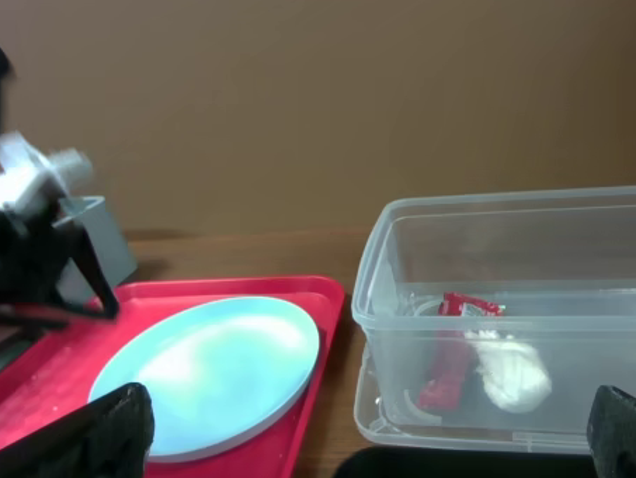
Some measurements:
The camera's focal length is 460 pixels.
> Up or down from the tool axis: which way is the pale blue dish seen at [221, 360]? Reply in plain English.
Go down.
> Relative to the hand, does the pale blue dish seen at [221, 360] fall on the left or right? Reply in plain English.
The pale blue dish? left.
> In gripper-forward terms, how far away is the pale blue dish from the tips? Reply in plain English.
Around 24.3 centimeters to go.
